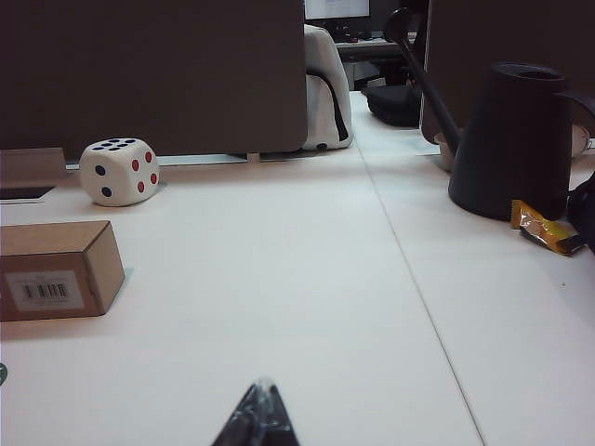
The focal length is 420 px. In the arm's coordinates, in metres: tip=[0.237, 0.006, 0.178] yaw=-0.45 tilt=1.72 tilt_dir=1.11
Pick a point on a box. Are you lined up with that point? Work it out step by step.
Box: pixel (60, 268)
Where the gripper would land, going straight down: below the picture
Offset right in the picture ~ -0.209 m
Offset up in the picture ~ 0.242 m
Picture right, in the arm's axes = (cos(yaw), sin(yaw)) = (cos(-0.45), sin(-0.45)) = (0.900, -0.435)
Picture up, in the arm's axes = (-sin(yaw), cos(yaw)) = (0.435, 0.900)
Move = offset right * picture right + offset up * picture up = -0.209 * (0.900, -0.435) + 0.242 * (0.435, 0.900) = (-0.083, 0.309) m
Target = tip + move = (0.237, 0.006) + (-0.083, 0.309) = (0.154, 0.315) m
Distance to move = sqrt((-0.083)**2 + 0.309**2) = 0.320 m
Lined up (within 0.02 m)? 0.320 >= 0.02, so no
